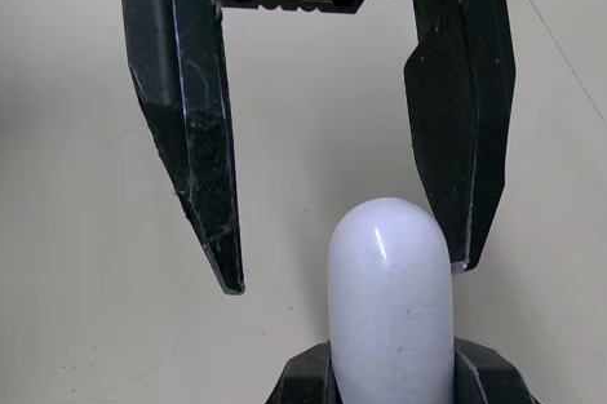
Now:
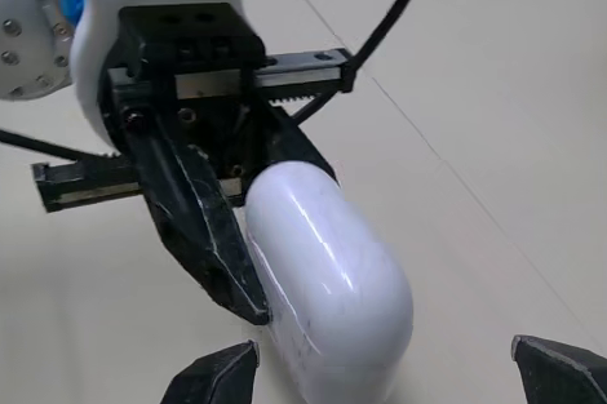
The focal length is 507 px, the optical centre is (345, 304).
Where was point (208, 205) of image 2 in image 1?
moved
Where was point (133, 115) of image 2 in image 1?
moved
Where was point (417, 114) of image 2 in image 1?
out of view
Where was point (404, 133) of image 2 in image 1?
out of view
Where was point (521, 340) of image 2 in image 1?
on the gripper
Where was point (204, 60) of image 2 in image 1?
out of view
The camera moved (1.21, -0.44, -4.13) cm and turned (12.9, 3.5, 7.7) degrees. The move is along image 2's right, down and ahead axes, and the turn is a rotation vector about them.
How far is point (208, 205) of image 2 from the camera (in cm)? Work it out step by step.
Match in image 1: it moved, so can't triangulate
Estimated depth ≈ 12.2 cm
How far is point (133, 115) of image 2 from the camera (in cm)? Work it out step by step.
Match in image 1: it moved, so can't triangulate
Estimated depth ≈ 13.4 cm
